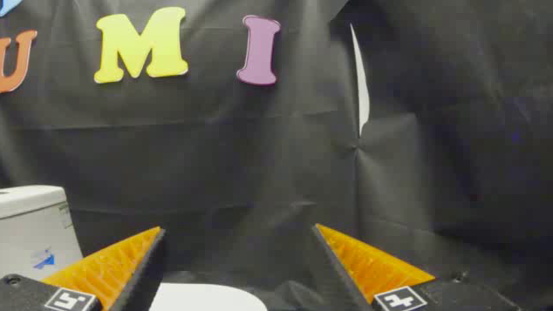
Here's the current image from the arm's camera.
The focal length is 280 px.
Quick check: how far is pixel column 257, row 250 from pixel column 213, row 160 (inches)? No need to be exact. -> It comes to 19 inches.
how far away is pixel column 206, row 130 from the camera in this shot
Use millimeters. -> 1049 millimeters or so.
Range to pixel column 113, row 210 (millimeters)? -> Maybe 1025 millimeters.
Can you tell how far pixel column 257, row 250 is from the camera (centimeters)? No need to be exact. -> That's 116 centimeters.
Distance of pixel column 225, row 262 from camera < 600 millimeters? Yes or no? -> No
